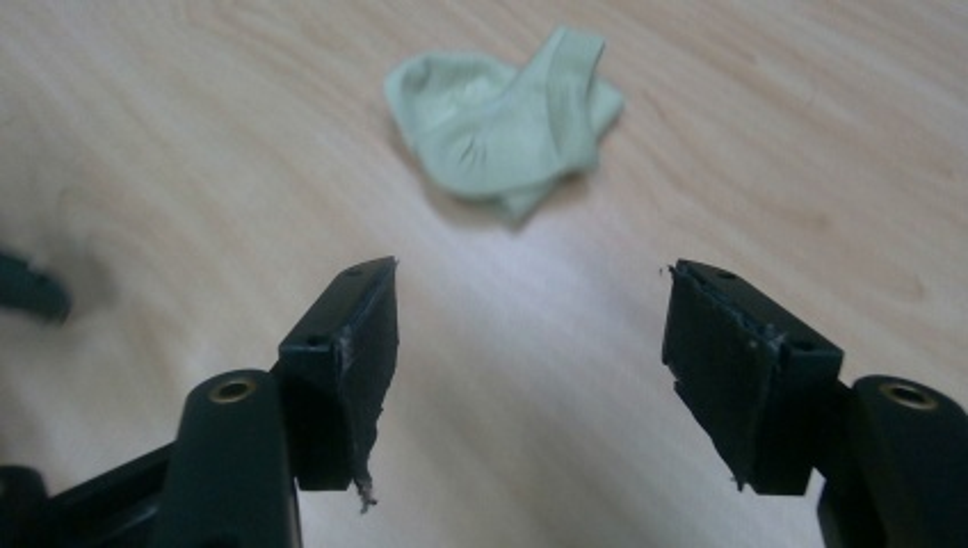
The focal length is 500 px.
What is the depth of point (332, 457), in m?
0.07
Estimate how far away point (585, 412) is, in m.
0.17
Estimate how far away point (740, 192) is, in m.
0.21
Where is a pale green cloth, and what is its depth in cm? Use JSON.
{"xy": [503, 126], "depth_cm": 21.1}
